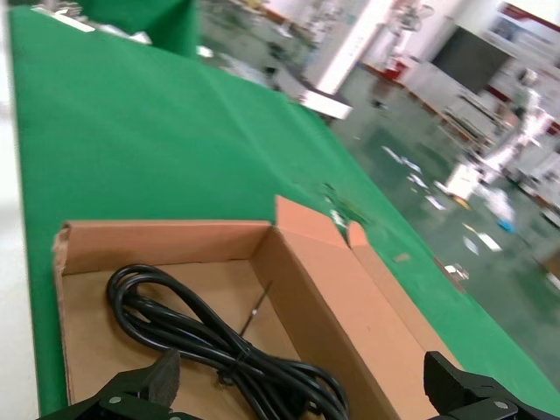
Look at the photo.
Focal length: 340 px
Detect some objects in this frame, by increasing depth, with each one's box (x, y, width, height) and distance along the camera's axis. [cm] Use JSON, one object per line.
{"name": "black cable", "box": [106, 264, 242, 156], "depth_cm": 23.6}
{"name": "cardboard box", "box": [55, 198, 397, 222], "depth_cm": 29.4}
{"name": "black screen", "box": [431, 26, 79, 67], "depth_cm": 498.3}

